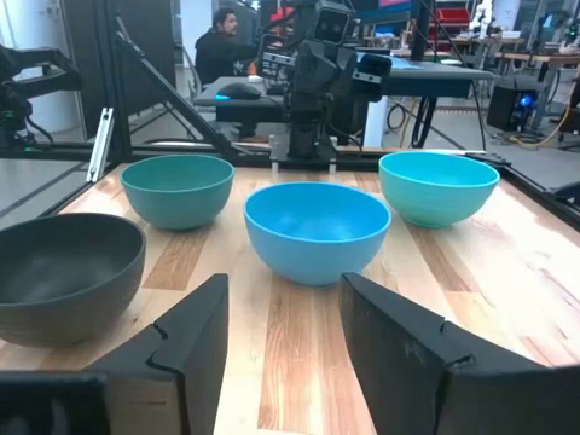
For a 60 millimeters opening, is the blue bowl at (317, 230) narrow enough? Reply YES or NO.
NO.

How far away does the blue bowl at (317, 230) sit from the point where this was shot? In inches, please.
Somewhere near 18.8 inches.

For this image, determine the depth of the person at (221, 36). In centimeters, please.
329.2 centimeters or so.

